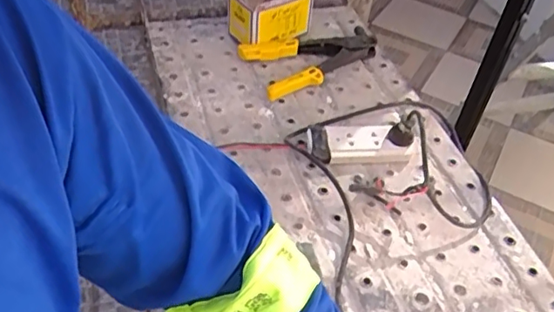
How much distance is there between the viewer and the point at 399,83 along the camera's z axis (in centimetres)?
99.2

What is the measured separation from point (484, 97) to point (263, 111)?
4.373ft

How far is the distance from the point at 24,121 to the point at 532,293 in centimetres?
65.8

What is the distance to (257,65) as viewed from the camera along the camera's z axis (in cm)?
98.1

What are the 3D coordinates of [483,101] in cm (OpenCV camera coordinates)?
(74.9, -19.8, 204.8)

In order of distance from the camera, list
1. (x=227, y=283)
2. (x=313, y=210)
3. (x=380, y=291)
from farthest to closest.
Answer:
(x=313, y=210) > (x=380, y=291) > (x=227, y=283)

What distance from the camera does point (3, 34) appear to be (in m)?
0.226

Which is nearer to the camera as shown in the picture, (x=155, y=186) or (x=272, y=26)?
(x=155, y=186)

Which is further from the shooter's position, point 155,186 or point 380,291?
point 380,291

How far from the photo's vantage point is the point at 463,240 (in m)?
0.748

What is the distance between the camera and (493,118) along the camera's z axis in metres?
2.683

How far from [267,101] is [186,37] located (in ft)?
0.768

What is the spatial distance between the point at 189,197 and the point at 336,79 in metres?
0.706

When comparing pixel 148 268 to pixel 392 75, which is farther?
pixel 392 75

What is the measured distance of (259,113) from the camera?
35.63 inches

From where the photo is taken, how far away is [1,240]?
0.712ft

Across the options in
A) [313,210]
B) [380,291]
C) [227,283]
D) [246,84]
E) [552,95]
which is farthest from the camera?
[552,95]

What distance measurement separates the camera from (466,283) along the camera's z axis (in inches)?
27.62

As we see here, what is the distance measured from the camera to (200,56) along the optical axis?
1.010 meters

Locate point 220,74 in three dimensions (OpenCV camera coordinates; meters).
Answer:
(-0.097, -0.141, 0.974)

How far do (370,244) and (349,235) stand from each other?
30mm

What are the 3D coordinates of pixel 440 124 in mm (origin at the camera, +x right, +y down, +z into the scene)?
(272, -53, 940)
